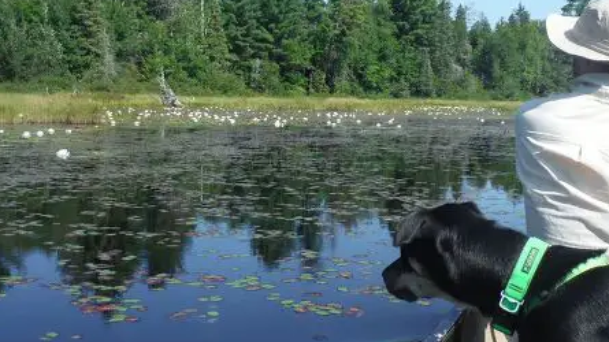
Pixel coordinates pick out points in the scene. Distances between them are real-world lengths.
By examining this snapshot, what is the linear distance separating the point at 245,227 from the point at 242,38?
156 feet

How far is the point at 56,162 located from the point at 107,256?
8141mm

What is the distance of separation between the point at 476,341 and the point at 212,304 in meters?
3.29

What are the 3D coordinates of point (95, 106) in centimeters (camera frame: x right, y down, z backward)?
(-800, -251, -2963)

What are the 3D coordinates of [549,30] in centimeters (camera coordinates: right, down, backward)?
(99, -57, -296)

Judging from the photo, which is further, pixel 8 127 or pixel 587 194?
pixel 8 127

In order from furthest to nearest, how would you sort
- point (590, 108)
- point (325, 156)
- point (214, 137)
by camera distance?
point (214, 137) → point (325, 156) → point (590, 108)

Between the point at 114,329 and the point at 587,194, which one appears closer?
the point at 587,194

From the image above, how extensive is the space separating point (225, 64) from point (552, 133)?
53.2 meters

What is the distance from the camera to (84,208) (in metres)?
11.4

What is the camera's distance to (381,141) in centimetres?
2383

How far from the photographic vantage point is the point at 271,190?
13396mm

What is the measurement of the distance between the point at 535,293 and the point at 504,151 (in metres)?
19.9

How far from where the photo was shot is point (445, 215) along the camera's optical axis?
283 cm

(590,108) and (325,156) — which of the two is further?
(325,156)

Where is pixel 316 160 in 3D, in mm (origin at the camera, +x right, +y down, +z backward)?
(302, -246, -18005)

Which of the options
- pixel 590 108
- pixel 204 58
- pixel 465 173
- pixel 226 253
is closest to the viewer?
pixel 590 108

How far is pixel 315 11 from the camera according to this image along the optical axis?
63.4 metres

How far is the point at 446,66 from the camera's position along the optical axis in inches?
2742

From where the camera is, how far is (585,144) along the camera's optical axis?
2597 mm

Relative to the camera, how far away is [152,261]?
8.60 metres

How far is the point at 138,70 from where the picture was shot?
49.7m

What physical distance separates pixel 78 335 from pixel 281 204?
6.07 m
